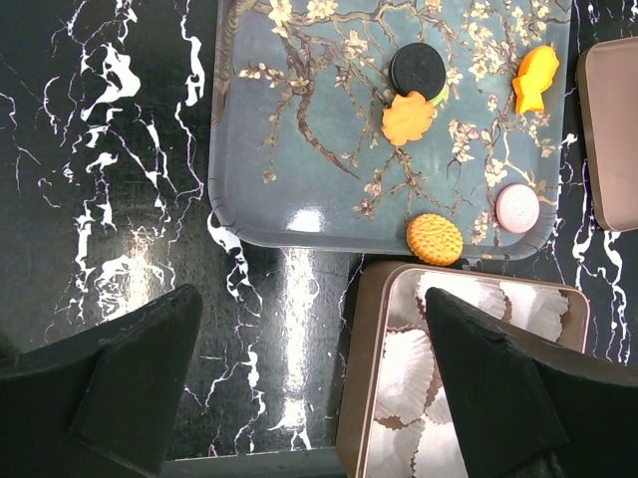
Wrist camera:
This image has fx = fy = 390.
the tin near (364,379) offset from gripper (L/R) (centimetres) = right 3.4
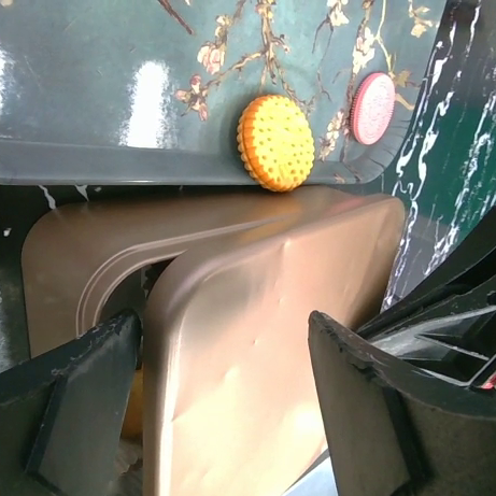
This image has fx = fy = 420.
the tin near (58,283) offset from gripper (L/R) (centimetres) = left 5.5
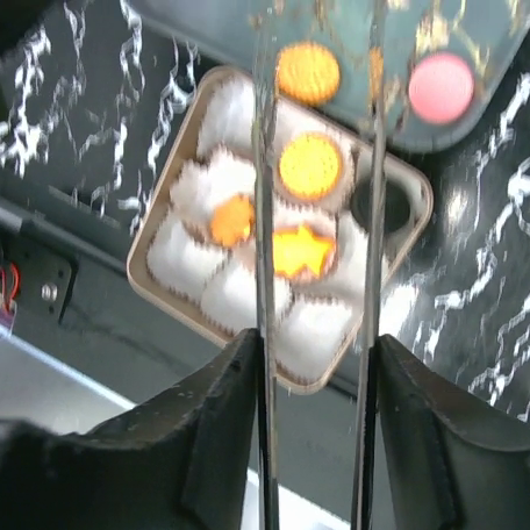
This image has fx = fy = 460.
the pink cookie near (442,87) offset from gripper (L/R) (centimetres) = right 8.8
